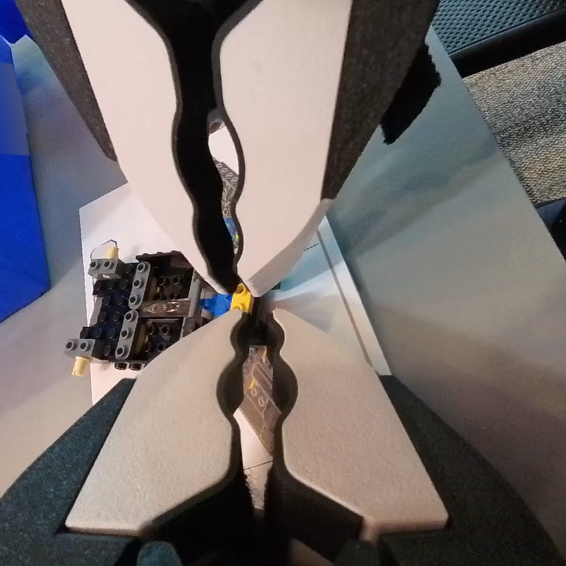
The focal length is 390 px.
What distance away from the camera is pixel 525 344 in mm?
126

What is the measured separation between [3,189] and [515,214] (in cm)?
25.1

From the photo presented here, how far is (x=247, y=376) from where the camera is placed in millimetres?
149

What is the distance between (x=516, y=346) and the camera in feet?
0.413

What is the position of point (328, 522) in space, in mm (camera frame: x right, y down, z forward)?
(8, 42, 63)

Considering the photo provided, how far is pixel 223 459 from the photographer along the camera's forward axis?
7.0 centimetres

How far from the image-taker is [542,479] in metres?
0.107

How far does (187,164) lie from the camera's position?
4.35 inches

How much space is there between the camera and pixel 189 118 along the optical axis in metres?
0.104

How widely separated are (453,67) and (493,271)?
0.097m

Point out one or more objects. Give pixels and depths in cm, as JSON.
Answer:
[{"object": "grey table", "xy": [474, 353], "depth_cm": 12.9}, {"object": "white instruction sheet", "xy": [115, 222], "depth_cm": 21.9}]

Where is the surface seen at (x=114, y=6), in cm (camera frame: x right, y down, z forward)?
(-3.5, -5.6, 8.9)

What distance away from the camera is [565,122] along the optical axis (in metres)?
0.957
